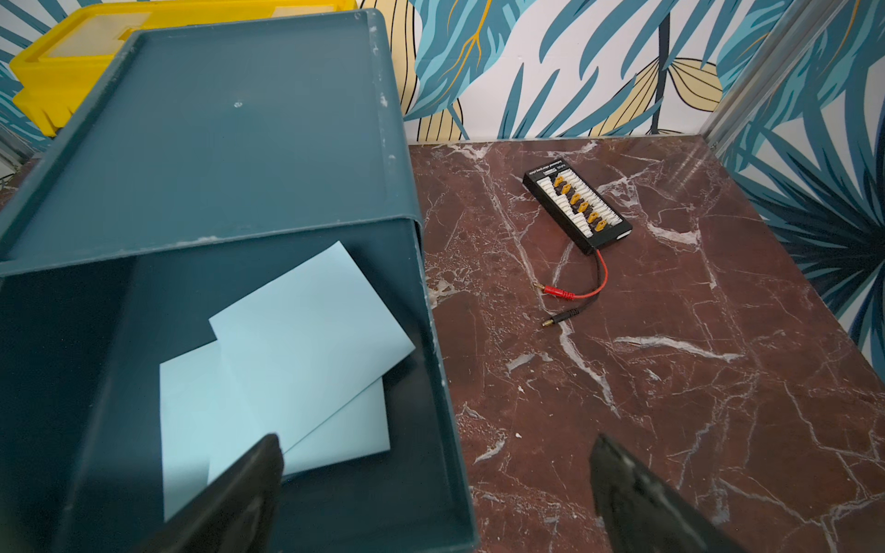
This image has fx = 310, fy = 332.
[INFO] nearest to cam (the blue sticky note at x=311, y=337|the black connector board at x=591, y=221): The blue sticky note
[INFO] length (the black connector board at x=591, y=221): 14.2 centimetres
